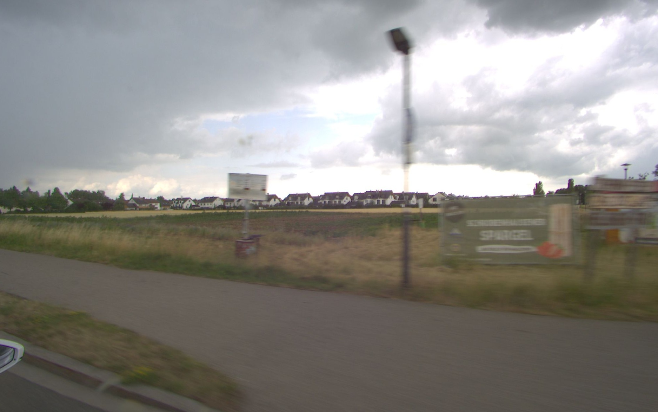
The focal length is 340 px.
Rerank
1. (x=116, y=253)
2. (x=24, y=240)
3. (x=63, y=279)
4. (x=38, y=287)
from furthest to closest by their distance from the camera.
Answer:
(x=24, y=240), (x=116, y=253), (x=63, y=279), (x=38, y=287)

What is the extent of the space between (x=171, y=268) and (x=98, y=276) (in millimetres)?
1564

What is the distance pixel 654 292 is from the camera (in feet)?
17.3

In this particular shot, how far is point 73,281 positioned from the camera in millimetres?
7394

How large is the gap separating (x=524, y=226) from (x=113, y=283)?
33.2 ft

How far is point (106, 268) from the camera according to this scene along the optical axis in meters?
9.29

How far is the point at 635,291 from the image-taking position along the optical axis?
5.33 metres

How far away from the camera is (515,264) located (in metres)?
9.31

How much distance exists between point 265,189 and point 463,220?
570 cm

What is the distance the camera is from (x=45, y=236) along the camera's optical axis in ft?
49.2

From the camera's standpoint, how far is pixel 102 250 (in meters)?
12.1

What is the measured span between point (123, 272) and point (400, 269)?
6997 millimetres

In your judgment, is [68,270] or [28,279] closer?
[28,279]

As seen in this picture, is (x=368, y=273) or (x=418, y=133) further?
(x=368, y=273)

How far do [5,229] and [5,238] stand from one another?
3.23 feet

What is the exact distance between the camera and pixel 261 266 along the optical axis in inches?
317

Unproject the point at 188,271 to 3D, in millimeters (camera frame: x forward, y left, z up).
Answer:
(8469, 3467, -1540)

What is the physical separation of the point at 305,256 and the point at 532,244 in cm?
691

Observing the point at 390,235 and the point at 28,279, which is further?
the point at 390,235

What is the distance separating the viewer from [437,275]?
7.66 meters

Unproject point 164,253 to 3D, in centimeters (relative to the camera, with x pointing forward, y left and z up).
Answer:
(997, 477, -133)

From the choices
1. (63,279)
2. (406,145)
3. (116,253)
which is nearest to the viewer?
(406,145)

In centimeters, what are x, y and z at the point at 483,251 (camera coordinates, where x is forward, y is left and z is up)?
(952, -428, -120)
